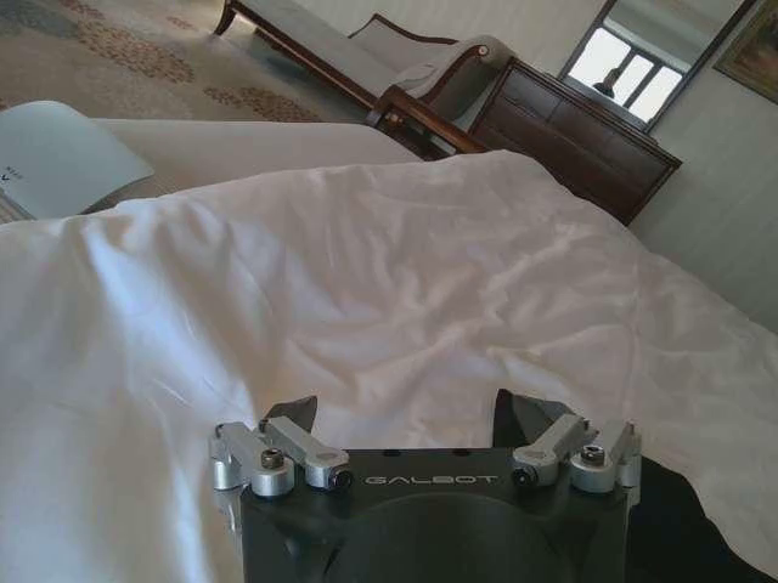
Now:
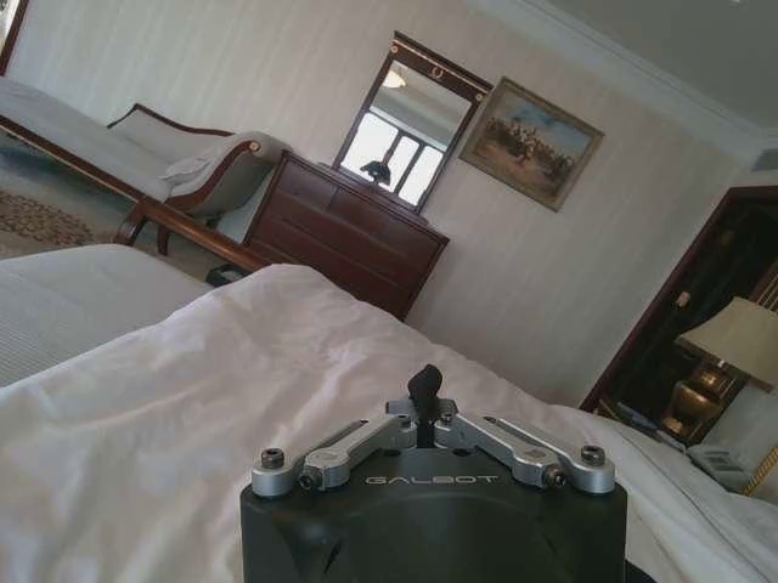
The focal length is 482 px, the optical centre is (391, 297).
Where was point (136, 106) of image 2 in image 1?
[375, 16]
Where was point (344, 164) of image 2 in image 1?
[572, 75]
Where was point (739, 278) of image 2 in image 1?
out of view
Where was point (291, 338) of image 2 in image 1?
[523, 205]
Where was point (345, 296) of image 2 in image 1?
[568, 192]
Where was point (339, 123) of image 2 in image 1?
[573, 28]
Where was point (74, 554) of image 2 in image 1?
[404, 265]
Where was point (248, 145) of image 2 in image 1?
[477, 49]
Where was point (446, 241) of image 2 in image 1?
[678, 163]
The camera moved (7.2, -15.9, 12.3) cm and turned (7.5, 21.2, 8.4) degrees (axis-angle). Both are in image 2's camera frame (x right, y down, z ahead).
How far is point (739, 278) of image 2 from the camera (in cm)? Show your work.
In image 1: out of view, so can't triangulate
Depth by eye ~ 313.9 cm
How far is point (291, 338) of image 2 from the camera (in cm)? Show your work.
In image 1: (523, 205)
Lens distortion: small
With the camera's turn undone = (523, 205) rotated by (-7.5, -21.2, -8.4) degrees = (331, 267)
Disparity in y = 267 - 338 = -71 px
Pixels from centre = 267 - 297 = -30 px
Depth = (focal length * move down - pixels from centre * move ahead) / disparity = (482 * (-15.9) - (-30) * 12.3) / (-71) = (-7663.8 - (-369)) / (-71) = -7294.8 / (-71) = 102.7 cm
